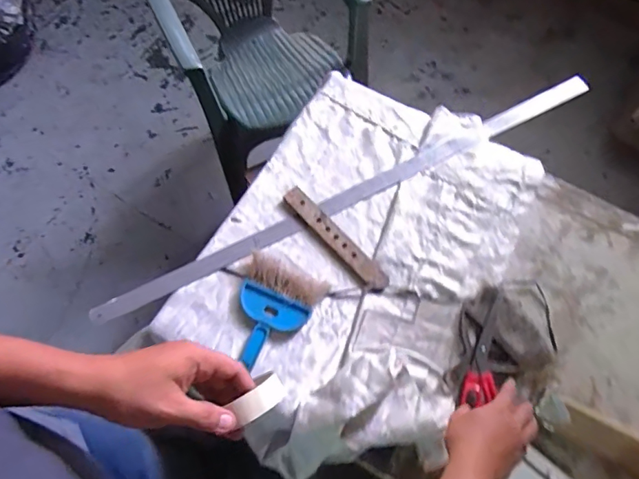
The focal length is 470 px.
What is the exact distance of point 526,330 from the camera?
0.76m

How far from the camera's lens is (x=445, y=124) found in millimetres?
919

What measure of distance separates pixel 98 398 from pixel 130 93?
183.0cm

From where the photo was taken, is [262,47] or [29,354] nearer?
[29,354]

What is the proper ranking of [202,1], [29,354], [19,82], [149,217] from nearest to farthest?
[29,354], [202,1], [149,217], [19,82]

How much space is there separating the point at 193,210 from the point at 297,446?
117.4cm

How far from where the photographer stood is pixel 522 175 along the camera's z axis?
0.89 metres

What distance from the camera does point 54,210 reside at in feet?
5.68

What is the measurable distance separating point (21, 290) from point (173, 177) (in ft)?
2.15

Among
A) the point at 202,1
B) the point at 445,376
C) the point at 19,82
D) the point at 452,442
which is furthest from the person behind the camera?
the point at 19,82

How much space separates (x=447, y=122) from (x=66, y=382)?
78.9cm

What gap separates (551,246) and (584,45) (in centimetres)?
180.4

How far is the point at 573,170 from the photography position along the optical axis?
6.300ft

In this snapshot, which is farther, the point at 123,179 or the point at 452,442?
the point at 123,179

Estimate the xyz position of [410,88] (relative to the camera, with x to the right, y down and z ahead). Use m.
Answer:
(0.389, -0.649, 2.001)

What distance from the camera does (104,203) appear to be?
175.6 cm

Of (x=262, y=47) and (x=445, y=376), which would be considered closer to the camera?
(x=445, y=376)

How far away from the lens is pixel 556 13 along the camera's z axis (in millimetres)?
2166

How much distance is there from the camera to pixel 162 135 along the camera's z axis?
184.9cm

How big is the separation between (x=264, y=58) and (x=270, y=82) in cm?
7.6

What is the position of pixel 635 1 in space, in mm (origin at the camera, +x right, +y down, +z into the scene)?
(1357, -1022, 2003)

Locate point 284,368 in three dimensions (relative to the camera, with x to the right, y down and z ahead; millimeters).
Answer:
(-55, 205, 740)

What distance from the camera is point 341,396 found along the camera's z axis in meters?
0.67
